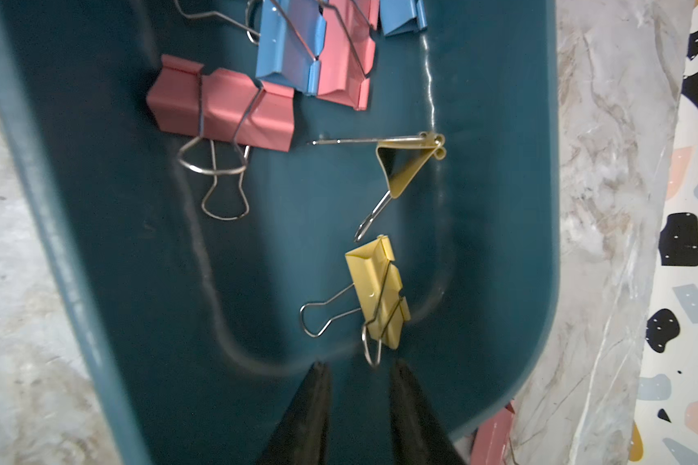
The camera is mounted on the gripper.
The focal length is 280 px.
Current distance from fingertips to the pink clip near [343, 86]? Measure in meters. Digits only. -> 0.109
Is the yellow binder clip near [373, 268] inside 0.1 m of the manipulator's finger tips? -> yes
